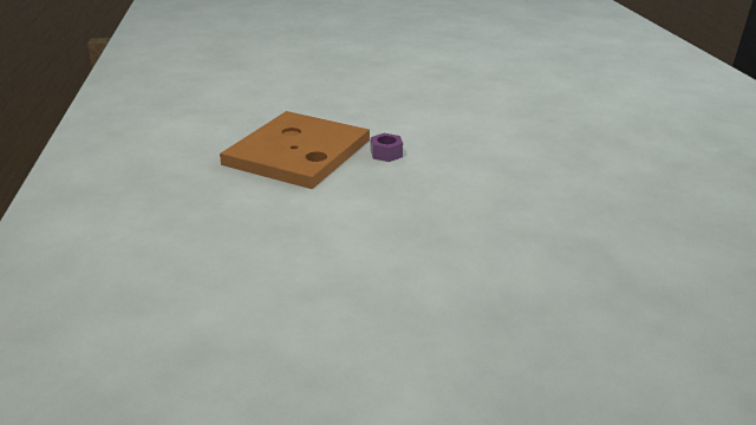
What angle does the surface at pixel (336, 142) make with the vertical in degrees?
90
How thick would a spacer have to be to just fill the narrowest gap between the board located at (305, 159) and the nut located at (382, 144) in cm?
1.0
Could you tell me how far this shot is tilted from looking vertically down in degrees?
59
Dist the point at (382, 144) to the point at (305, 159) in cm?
6.7
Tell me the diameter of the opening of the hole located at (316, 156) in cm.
1.8
